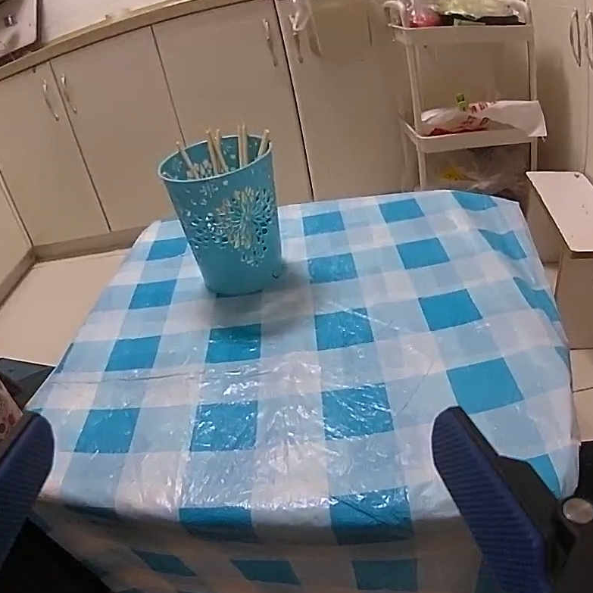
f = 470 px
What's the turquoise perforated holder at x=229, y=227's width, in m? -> About 0.111 m
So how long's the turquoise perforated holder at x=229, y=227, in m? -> About 0.205 m
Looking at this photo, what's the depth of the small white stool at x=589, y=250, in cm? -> About 70.5 cm
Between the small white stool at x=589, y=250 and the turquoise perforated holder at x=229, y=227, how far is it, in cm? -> About 70.4 cm
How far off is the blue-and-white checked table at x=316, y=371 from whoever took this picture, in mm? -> About 423 mm
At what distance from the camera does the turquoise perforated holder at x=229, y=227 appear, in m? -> About 0.492 m
